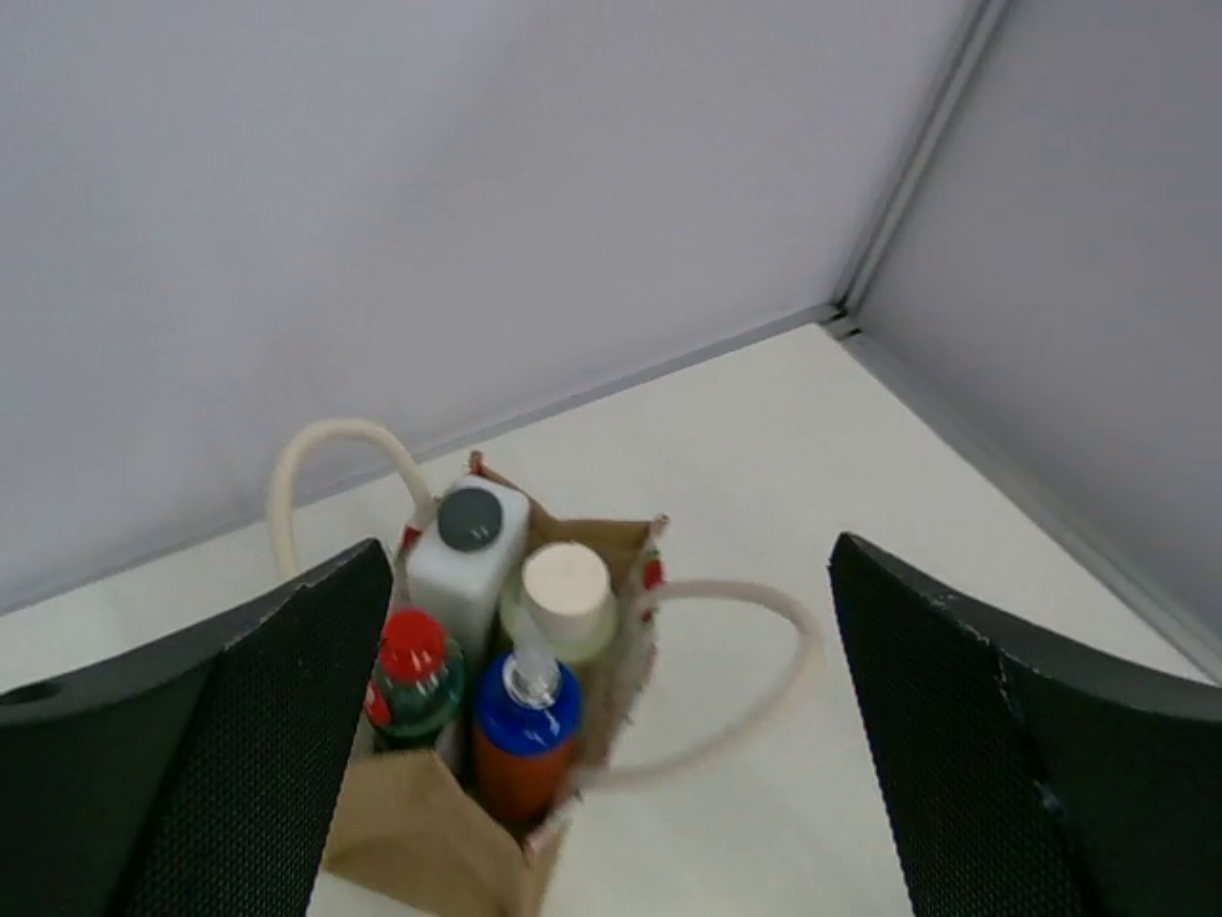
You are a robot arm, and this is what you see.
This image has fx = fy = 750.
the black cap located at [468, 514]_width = 1.3 inches
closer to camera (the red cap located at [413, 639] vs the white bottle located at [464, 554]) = the red cap
